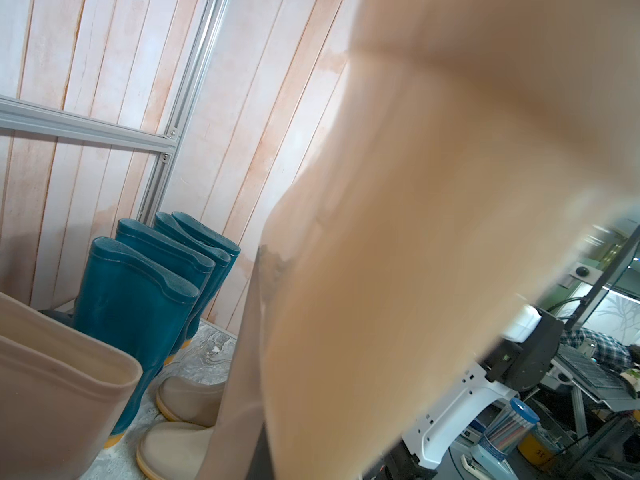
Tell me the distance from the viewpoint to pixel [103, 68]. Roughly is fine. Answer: approximately 431 mm
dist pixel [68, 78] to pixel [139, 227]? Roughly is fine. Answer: approximately 236 mm
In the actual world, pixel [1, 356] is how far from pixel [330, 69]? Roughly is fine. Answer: approximately 738 mm
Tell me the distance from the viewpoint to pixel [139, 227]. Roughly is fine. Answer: approximately 410 mm
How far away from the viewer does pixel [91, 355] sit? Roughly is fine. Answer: approximately 211 mm
